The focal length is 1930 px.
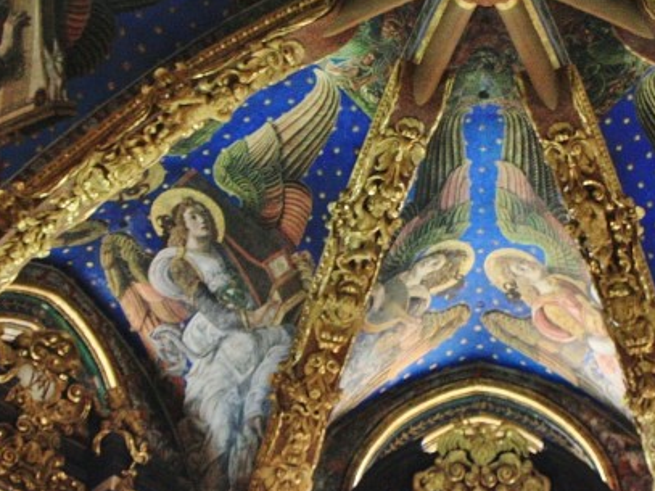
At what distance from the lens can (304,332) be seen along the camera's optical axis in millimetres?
13839

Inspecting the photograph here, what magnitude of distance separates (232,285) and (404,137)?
1956 mm

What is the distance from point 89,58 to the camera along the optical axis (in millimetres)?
12924

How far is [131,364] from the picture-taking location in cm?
1473

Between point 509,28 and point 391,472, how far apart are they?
13.4ft

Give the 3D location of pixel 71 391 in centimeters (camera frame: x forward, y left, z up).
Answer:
(1424, 187, -107)

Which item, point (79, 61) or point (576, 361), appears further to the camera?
point (576, 361)

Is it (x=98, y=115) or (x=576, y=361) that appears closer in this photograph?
(x=98, y=115)

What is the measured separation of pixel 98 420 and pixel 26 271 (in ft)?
4.12

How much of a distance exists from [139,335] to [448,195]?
258cm

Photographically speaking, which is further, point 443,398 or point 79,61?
point 443,398

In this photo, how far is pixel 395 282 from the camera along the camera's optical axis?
1510 cm

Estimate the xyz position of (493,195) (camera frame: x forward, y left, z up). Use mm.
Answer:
(14675, -1266, 381)

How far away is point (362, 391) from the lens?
15689 mm

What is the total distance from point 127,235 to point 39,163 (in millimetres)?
1517

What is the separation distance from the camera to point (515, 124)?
14.2 meters

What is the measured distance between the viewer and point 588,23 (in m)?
13.5

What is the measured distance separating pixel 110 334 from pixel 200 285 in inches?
30.2

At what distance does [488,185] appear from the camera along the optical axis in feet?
48.0

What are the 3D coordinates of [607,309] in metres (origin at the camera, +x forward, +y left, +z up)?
(13.67, -2.00, -0.46)

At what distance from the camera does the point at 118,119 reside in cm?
1287
